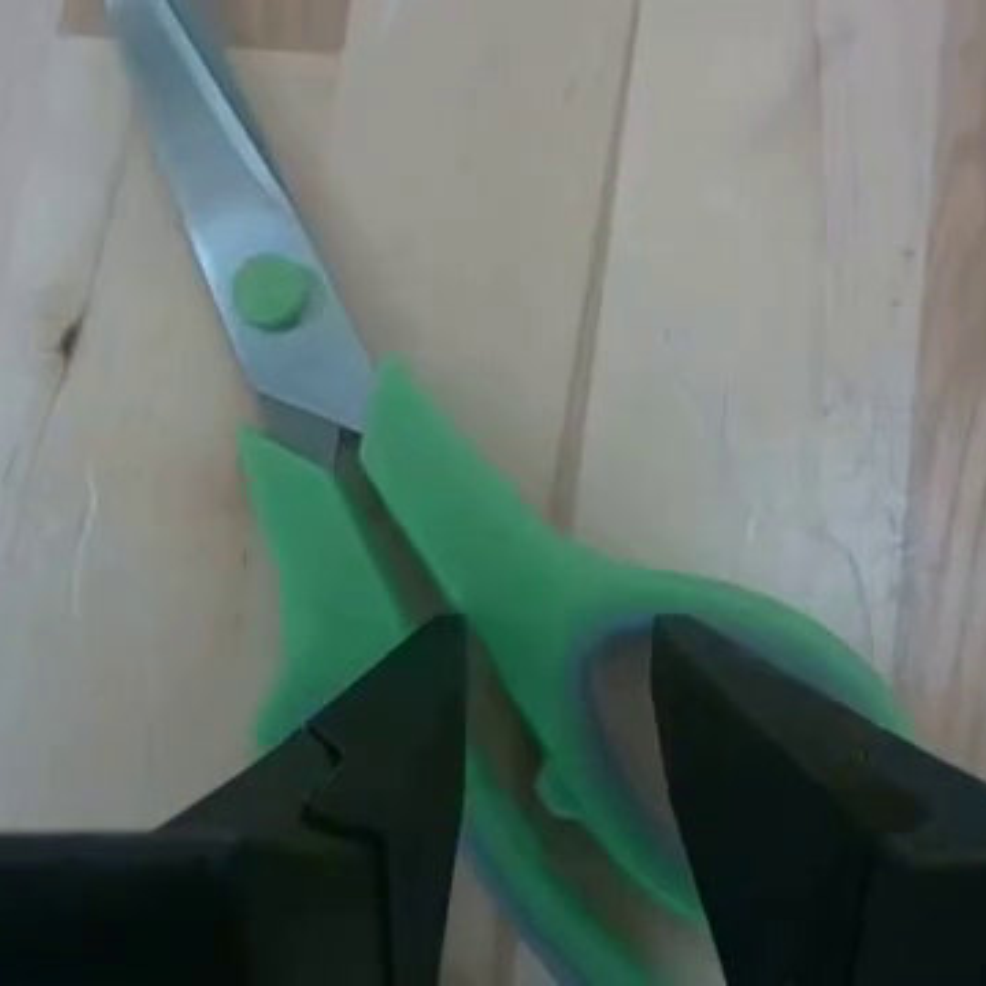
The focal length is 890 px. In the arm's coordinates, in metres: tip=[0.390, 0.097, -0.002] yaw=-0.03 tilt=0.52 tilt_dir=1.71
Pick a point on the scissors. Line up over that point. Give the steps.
Scissors: pixel (551, 601)
Where the gripper would land: (563, 648)
Offset right in the picture ≈ -0.001 m
Offset up in the picture ≈ 0.007 m
Picture right, in the arm's axes = (cos(yaw), sin(yaw)) = (cos(-0.03), sin(-0.03)) = (1.000, -0.030)
Picture up, in the arm's axes = (-sin(yaw), cos(yaw)) = (0.030, 1.000)
Move = offset right · picture right + offset up · picture up = -0.001 · (1.000, -0.030) + 0.007 · (0.030, 1.000) = (-0.001, 0.007) m
Goal = tip + move = (0.390, 0.097) + (-0.001, 0.007) = (0.389, 0.104) m
Length of the move = √((-0.001)² + 0.007²) = 0.007 m
Lined up before moving (within 0.02 m)? 0.007 < 0.02, so yes
